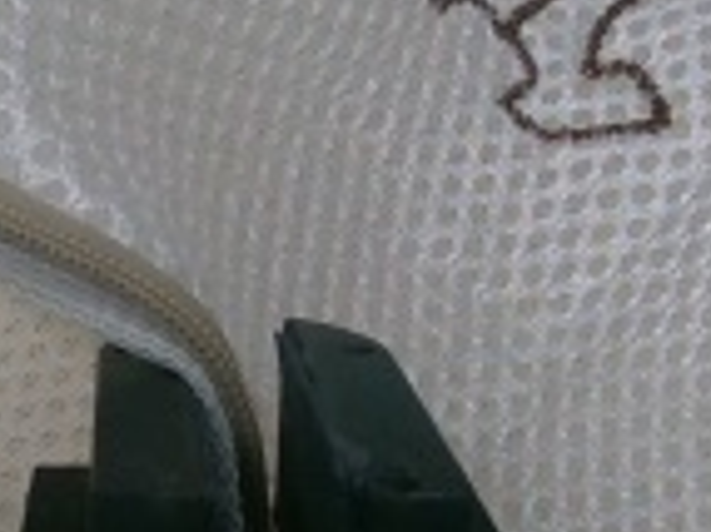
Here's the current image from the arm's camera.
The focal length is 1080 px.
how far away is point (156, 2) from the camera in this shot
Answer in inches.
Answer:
5.2 inches
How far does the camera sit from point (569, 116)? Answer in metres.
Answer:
0.147 metres
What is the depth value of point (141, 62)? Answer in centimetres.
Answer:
13.1 centimetres
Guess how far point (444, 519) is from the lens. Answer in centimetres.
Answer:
7.6 centimetres
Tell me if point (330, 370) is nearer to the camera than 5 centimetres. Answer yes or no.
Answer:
no
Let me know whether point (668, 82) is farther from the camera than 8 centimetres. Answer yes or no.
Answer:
yes
